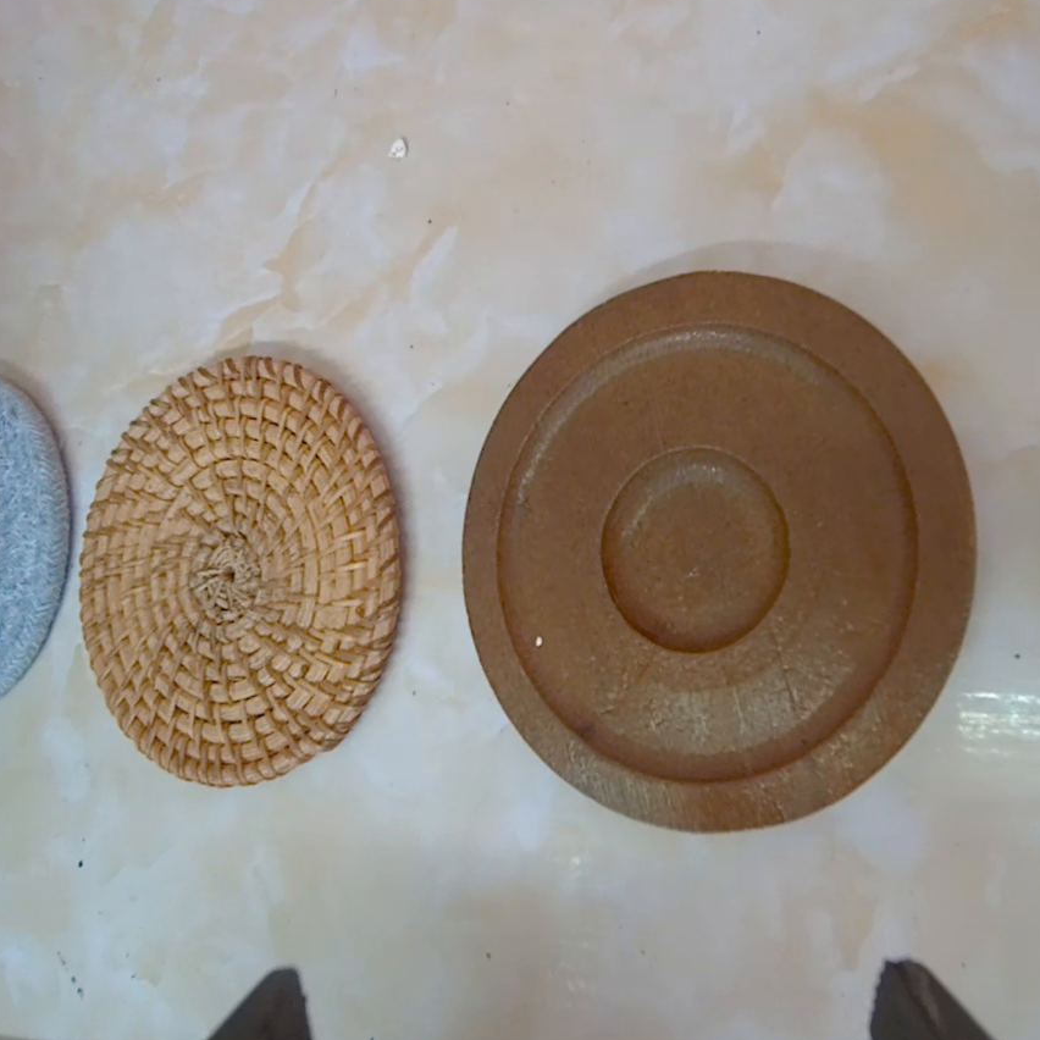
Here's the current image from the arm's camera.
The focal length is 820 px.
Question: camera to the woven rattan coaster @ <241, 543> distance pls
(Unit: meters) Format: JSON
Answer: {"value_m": 0.221}

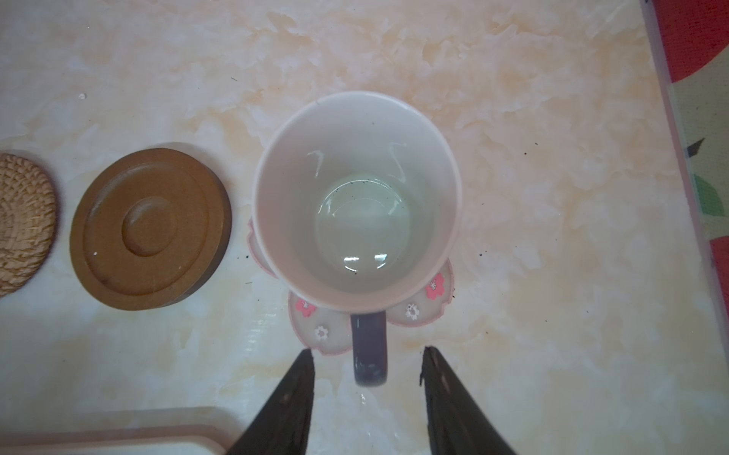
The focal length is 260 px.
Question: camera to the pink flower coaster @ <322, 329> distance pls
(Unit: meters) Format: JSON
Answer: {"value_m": 0.177}

